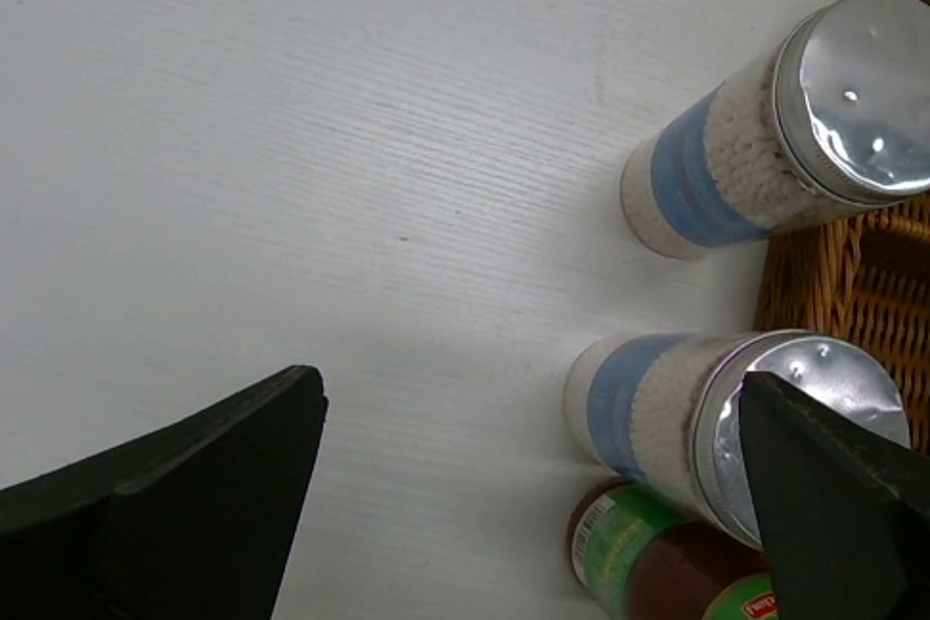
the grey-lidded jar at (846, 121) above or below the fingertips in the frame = above
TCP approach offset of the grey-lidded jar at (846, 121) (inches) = 3
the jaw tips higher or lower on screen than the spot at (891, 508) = higher
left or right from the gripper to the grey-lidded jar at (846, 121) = right
